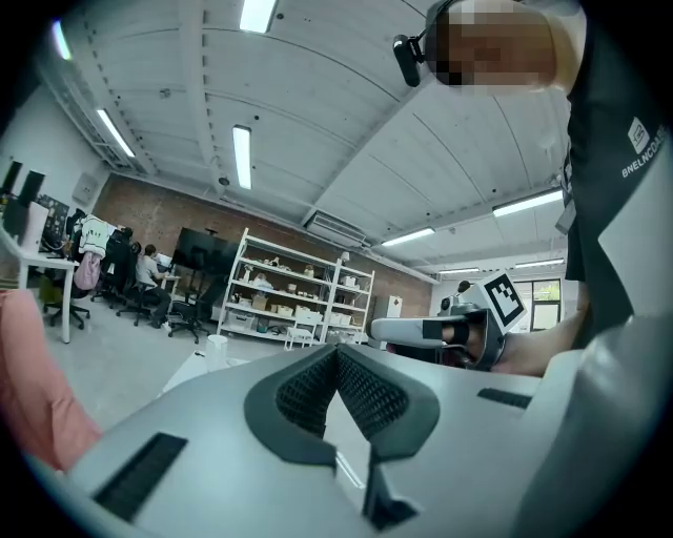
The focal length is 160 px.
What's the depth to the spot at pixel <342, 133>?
roughly 1.62m

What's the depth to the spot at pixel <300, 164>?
roughly 2.28m

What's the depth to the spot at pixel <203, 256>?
roughly 2.63m

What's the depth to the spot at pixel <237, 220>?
roughly 3.40m

